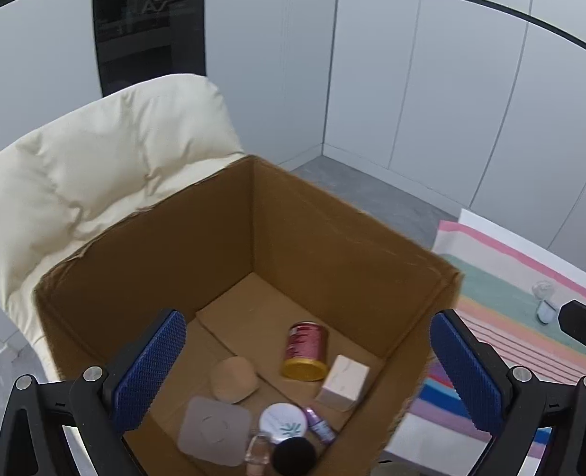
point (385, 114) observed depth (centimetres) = 128.6
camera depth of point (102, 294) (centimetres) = 25.1
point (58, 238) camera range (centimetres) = 32.2
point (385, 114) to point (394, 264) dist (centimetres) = 123.4
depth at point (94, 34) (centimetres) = 50.3
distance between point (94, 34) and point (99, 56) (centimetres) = 6.9
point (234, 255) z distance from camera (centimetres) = 41.9
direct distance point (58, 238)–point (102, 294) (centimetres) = 16.9
